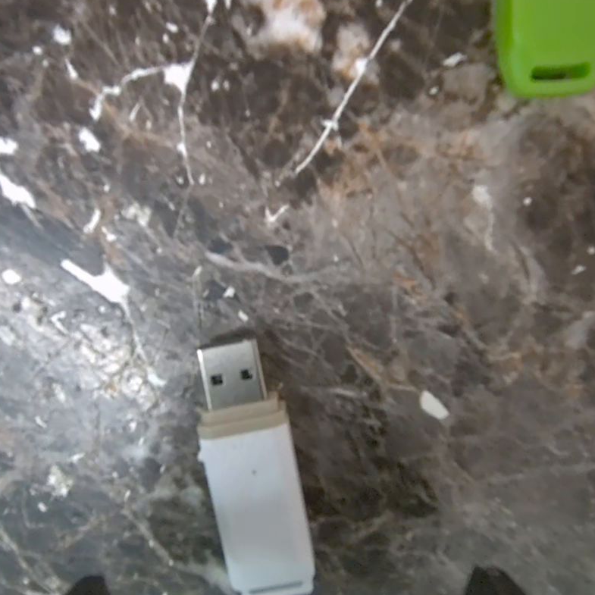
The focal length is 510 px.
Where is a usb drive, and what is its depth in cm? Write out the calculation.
Location: (245, 443)
Opposite edges: (207, 480), (296, 463)
Apparent span = √((296 - 207)² + (480 - 463)²) = 91 px
Real span ≈ 1.8 cm
Distance = focal length × real span / apparent span = 510 × 1.8 / 91 = 10.1 cm
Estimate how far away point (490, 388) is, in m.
0.11
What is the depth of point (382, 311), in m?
0.10
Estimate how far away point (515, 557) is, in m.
0.11
